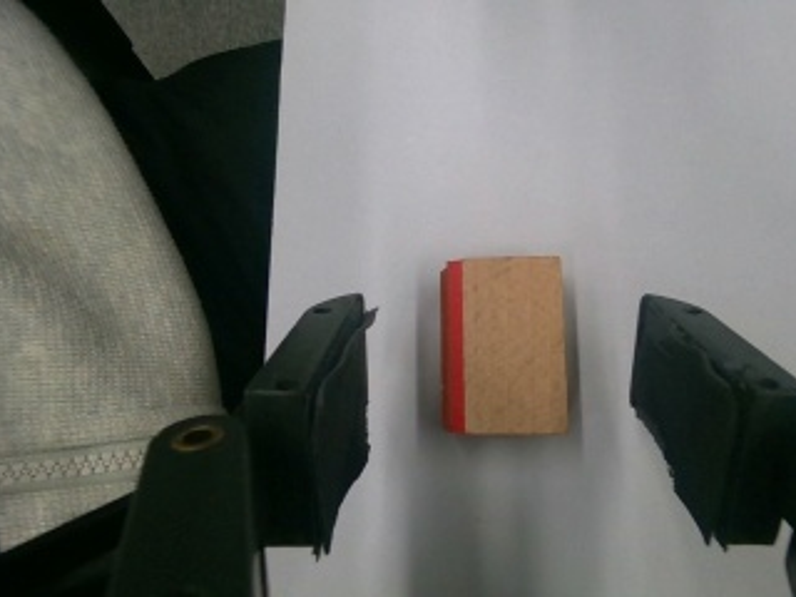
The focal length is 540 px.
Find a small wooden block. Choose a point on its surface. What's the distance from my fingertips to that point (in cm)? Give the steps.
Where the fingertips would meet: at (499, 330), depth ≈ 11.2 cm
Small wooden block: at (503, 292), depth ≈ 10.9 cm
Ahead = object depth − fingertip depth = 10.9 − 11.2 = -0.3 cm
Right of the fingertips ≈ 0.1 cm
Down from the fingertips ≈ -0.8 cm
Straight-line distance = √(ahead² + right² + down²) = √((-0.3)² + 0.1² + (-0.8)²) = 0.9 cm
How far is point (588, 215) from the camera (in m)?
0.125
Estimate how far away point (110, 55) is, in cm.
35.9
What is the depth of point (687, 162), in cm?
12.4
